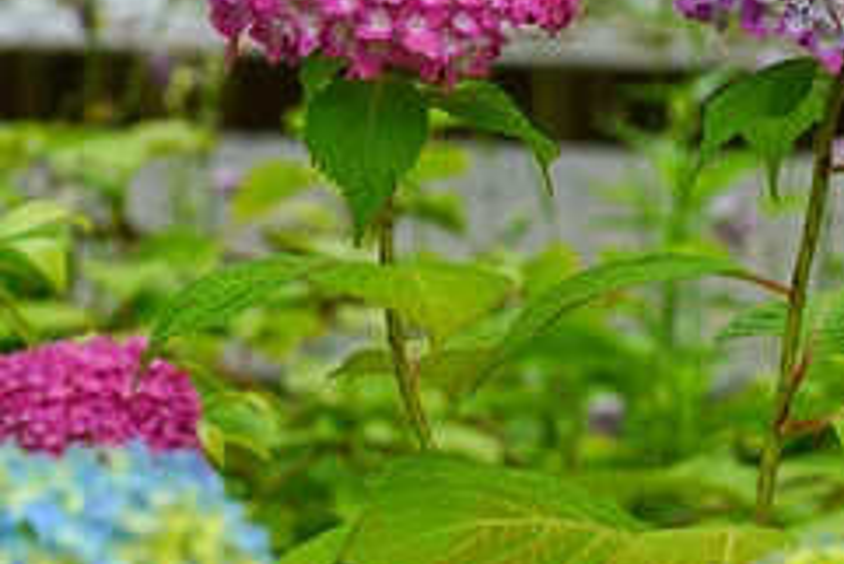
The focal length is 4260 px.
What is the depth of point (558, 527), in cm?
155.8
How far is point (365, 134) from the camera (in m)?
1.60
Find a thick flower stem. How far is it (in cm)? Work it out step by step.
Position in the image: (800, 299)
Opposite edges: (761, 527), (842, 68)
Apparent size = √((842 − 761)² + (527 − 68)²) = 466 px
Actual size ≈ 17.4 cm
Depth = focal length × actual size ÷ apparent size = 4260 × 17.4 ÷ 466 = 159.1 cm
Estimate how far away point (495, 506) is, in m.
1.56
